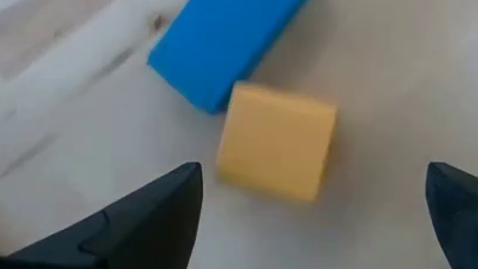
how far the small yellow cube at [275, 140] from gripper fingers
Answer in cm. Answer: 1.7 cm
How far must the fingertips go to be at the blue block at [236, 12], in cm? Answer: 5.8 cm
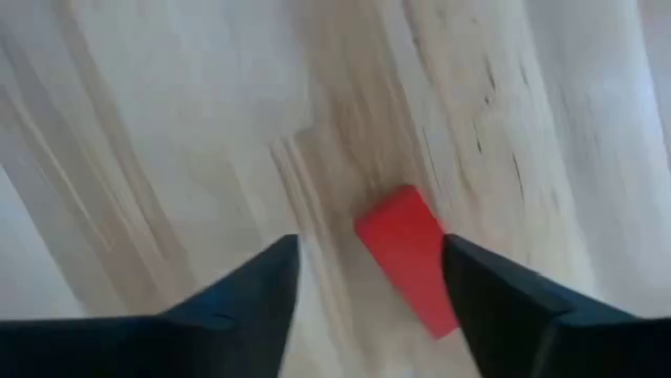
how far the red block at [407, 258] from gripper fingers
Answer in cm. Answer: 3.9 cm
